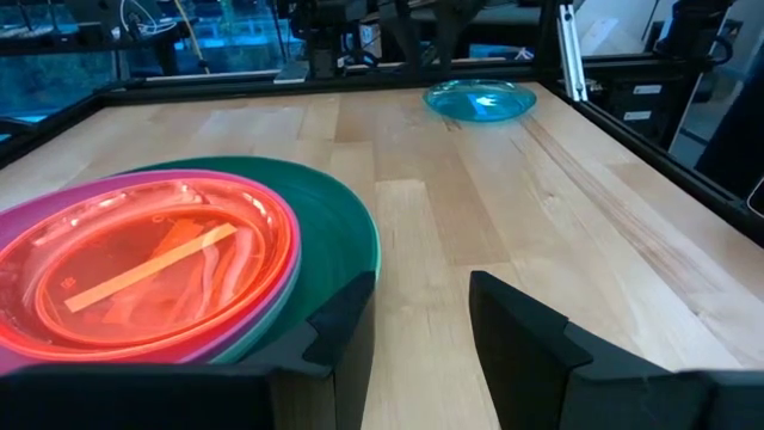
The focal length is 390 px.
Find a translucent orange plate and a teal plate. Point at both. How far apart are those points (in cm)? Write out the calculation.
Translucent orange plate: at (155, 269), depth ≈ 22.6 cm
Teal plate: at (480, 98), depth ≈ 55.5 cm
Difference in the image plane ≈ 33.9 cm
Depth difference = 55.5 − 22.6 = 32.9 cm
Straight-line distance = √(difference in the image plane² + depth difference²) = √(33.9² + 32.9²) = 47.2 cm
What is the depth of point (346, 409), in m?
0.068
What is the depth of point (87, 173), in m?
0.426
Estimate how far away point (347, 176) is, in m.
0.395
